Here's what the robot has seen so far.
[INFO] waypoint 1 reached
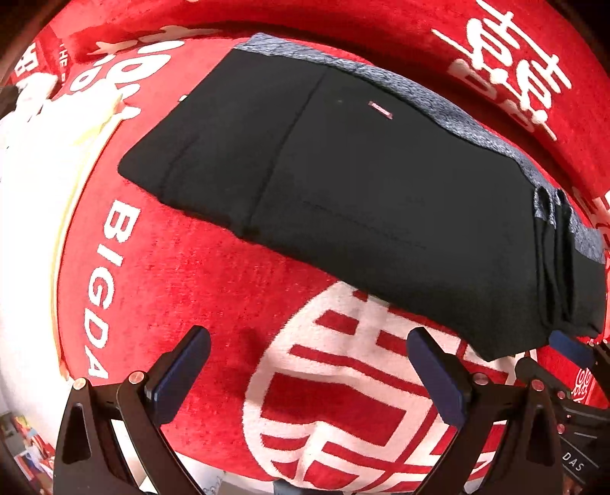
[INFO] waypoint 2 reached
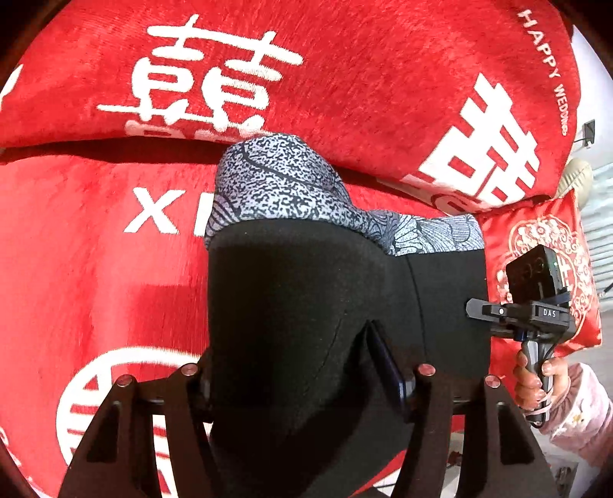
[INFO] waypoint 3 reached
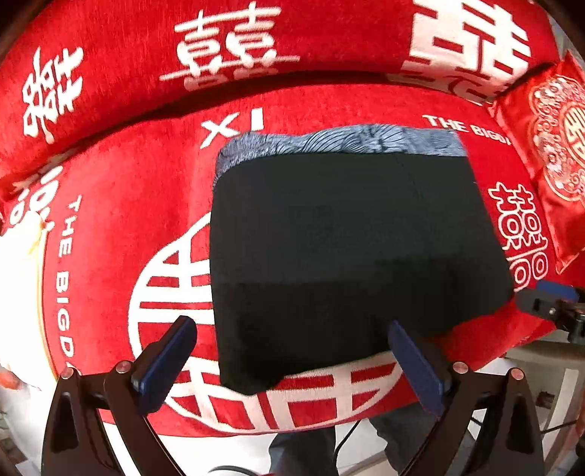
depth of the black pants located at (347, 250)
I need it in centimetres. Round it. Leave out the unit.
15
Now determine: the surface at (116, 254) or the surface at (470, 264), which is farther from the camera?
surface at (116, 254)
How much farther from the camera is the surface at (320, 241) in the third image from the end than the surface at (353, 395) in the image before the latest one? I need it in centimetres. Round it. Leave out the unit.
4
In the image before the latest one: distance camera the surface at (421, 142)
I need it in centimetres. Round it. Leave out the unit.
25
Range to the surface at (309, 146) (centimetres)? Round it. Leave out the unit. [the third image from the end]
15
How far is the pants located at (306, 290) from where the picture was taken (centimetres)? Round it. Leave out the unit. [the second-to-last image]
10
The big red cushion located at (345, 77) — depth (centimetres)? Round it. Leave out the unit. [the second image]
17
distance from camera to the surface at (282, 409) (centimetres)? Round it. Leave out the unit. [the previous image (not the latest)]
8
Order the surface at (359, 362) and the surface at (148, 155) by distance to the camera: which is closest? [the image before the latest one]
surface at (359, 362)
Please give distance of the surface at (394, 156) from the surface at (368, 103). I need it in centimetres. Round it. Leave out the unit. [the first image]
5
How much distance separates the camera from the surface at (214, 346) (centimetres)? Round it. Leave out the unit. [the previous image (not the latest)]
9
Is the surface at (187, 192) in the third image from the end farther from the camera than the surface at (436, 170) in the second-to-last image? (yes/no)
no
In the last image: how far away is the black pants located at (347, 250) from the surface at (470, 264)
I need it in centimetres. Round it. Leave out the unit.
11
